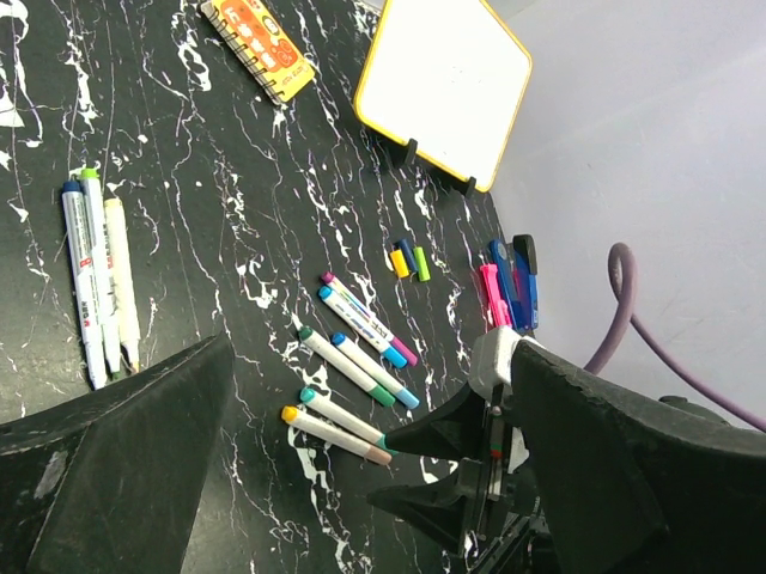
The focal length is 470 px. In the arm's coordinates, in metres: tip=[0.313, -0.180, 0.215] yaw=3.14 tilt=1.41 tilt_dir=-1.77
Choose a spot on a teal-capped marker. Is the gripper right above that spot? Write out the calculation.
Teal-capped marker: pixel (320, 403)
Spot straight below the gripper: (106, 421)
Error right in the picture ≈ 0.155 m
Error up in the picture ≈ 0.034 m
Picture right, in the arm's axes = (cos(yaw), sin(yaw)) = (cos(3.14), sin(3.14)) = (-1.000, 0.002)
Picture up, in the arm's axes = (-sin(yaw), cos(yaw)) = (-0.002, -1.000)
Move = error right × picture right + error up × picture up = 0.155 × (-1.000, 0.002) + 0.034 × (-0.002, -1.000) = (-0.155, -0.034) m
Target = tip + move = (0.313, -0.180) + (-0.155, -0.034) = (0.158, -0.214) m
Length of the move = √((-0.155)² + (-0.034)²) = 0.159 m
Lined up (within 0.02 m)? 0.159 ≥ 0.02, so no
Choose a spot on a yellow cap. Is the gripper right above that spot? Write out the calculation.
Yellow cap: pixel (289, 411)
Spot straight below the gripper: (106, 421)
Error right in the picture ≈ 0.125 m
Error up in the picture ≈ 0.023 m
Picture right, in the arm's axes = (cos(yaw), sin(yaw)) = (cos(3.14), sin(3.14)) = (-1.000, 0.002)
Picture up, in the arm's axes = (-sin(yaw), cos(yaw)) = (-0.002, -1.000)
Move = error right × picture right + error up × picture up = 0.125 × (-1.000, 0.002) + 0.023 × (-0.002, -1.000) = (-0.125, -0.023) m
Target = tip + move = (0.313, -0.180) + (-0.125, -0.023) = (0.188, -0.203) m
Length of the move = √((-0.125)² + (-0.023)²) = 0.127 m
Lined up (within 0.02 m)? 0.127 ≥ 0.02, so no
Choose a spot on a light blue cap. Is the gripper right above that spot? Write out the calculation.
Light blue cap: pixel (408, 400)
Spot straight below the gripper: (106, 421)
Error right in the picture ≈ 0.272 m
Error up in the picture ≈ 0.057 m
Picture right, in the arm's axes = (cos(yaw), sin(yaw)) = (cos(3.14), sin(3.14)) = (-1.000, 0.002)
Picture up, in the arm's axes = (-sin(yaw), cos(yaw)) = (-0.002, -1.000)
Move = error right × picture right + error up × picture up = 0.272 × (-1.000, 0.002) + 0.057 × (-0.002, -1.000) = (-0.272, -0.056) m
Target = tip + move = (0.313, -0.180) + (-0.272, -0.056) = (0.041, -0.236) m
Length of the move = √((-0.272)² + (-0.056)²) = 0.278 m
Lined up (within 0.02 m)? 0.278 ≥ 0.02, so no
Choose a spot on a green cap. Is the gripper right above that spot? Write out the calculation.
Green cap: pixel (378, 394)
Spot straight below the gripper: (106, 421)
Error right in the picture ≈ 0.228 m
Error up in the picture ≈ 0.055 m
Picture right, in the arm's axes = (cos(yaw), sin(yaw)) = (cos(3.14), sin(3.14)) = (-1.000, 0.002)
Picture up, in the arm's axes = (-sin(yaw), cos(yaw)) = (-0.002, -1.000)
Move = error right × picture right + error up × picture up = 0.228 × (-1.000, 0.002) + 0.055 × (-0.002, -1.000) = (-0.228, -0.055) m
Target = tip + move = (0.313, -0.180) + (-0.228, -0.055) = (0.085, -0.235) m
Length of the move = √((-0.228)² + (-0.055)²) = 0.235 m
Lined up (within 0.02 m)? 0.235 ≥ 0.02, so no
